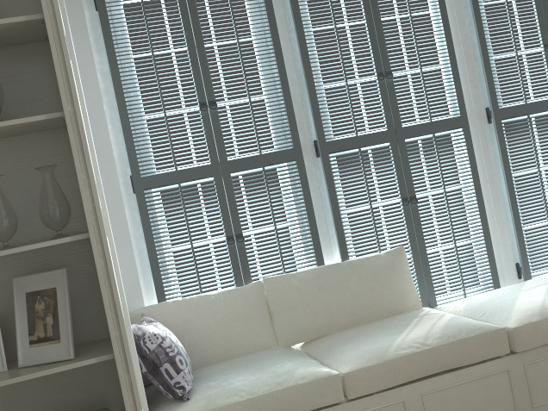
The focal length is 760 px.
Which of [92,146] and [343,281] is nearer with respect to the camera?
[92,146]

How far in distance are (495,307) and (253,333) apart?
3.81ft

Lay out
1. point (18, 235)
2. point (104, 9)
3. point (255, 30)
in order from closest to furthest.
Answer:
point (18, 235) → point (104, 9) → point (255, 30)

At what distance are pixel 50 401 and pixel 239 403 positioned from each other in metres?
0.72

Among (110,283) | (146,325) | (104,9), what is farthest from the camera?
(104,9)

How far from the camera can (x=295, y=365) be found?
325 cm

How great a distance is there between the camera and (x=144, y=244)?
3.74 metres

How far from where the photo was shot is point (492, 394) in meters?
3.31

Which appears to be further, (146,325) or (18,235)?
(146,325)

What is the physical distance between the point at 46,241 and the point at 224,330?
1.33 m

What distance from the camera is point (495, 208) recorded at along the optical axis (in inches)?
166

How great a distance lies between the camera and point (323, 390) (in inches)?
122

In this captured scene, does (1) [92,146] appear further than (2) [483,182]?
No

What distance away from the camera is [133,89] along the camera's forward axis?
3.75 metres

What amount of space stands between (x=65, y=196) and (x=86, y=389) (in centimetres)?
74

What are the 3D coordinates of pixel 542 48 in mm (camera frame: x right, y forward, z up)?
(1506, 4259, 880)

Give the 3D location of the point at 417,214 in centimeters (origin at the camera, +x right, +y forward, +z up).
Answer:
(76, 404, -5)

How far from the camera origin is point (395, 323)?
3665 mm

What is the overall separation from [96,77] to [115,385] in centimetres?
154

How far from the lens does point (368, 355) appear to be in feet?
10.7

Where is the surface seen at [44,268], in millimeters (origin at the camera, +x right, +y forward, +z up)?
(-841, 2811, -230)

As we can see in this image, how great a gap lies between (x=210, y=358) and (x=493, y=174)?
1859mm

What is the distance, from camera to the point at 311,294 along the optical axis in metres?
3.76
